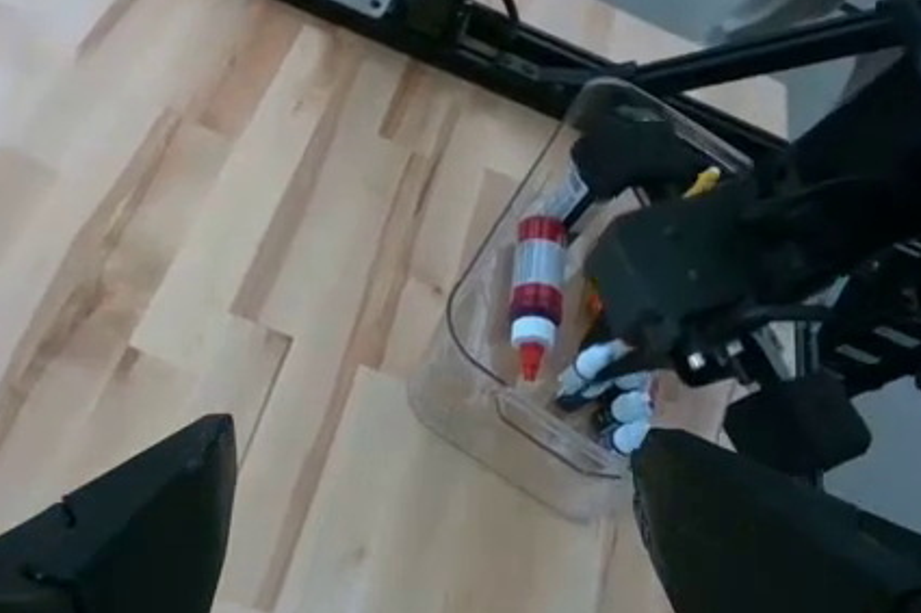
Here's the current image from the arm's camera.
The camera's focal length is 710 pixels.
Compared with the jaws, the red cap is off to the right.
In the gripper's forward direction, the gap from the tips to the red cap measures 12 in.
